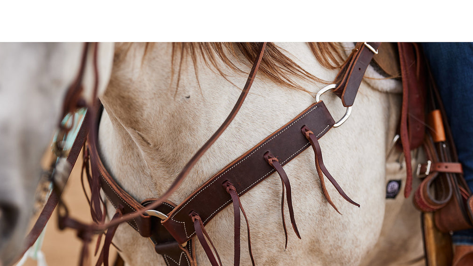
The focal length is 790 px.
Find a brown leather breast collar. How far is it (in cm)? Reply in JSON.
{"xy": [229, 191], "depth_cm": 146.8}
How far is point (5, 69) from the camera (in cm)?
112.1
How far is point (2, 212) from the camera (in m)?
1.11
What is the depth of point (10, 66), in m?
1.12
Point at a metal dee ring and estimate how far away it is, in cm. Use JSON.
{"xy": [347, 108], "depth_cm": 154.3}
